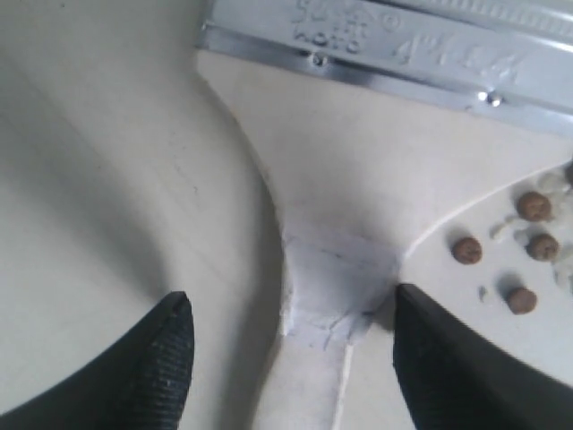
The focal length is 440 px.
<question>Does the spot at pixel (62, 358) lie farther from the camera than the silver ferrule located at (403, 54)? True or false?</question>
<answer>True</answer>
<question>Length of the straight line joining the spot at pixel (446, 196) and the paint brush located at (340, 270)?</question>
<answer>1.2 inches</answer>
<question>Depth estimate for the spot at pixel (292, 132), please.</question>
<answer>4.2 inches</answer>
<question>Camera distance of the spot at pixel (446, 196)?</question>
<answer>4.2 inches</answer>
<question>Would you say the spot at pixel (407, 79) or the spot at pixel (248, 349) is farther from the camera?</question>
<answer>The spot at pixel (248, 349)</answer>
<question>Checking: how far is the paint brush located at (340, 270) from my camera right now?</question>
<answer>4.4 inches</answer>
